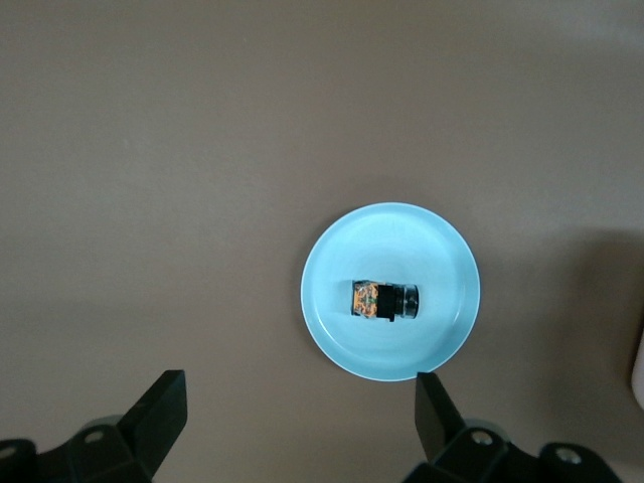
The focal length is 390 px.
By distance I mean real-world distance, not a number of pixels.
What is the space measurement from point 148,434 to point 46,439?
0.415 metres

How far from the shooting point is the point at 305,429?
1.393 ft

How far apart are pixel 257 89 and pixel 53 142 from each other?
0.724 feet

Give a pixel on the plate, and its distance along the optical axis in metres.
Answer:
[392, 236], 0.413 metres

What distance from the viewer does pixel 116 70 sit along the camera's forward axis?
40.5 centimetres

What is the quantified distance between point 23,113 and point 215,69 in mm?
205

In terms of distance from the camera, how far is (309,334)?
42.1 cm

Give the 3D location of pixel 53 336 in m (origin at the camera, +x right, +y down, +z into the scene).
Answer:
(-0.291, 0.097, 0.414)

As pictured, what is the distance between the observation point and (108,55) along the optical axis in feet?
1.325

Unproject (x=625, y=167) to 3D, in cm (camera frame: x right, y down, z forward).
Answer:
(32.7, -8.5, 42.1)

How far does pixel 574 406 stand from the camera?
430 millimetres

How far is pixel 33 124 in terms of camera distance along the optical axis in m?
0.405

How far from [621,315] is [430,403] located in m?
0.419

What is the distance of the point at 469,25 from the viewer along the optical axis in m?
0.411

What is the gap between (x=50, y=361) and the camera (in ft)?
1.361
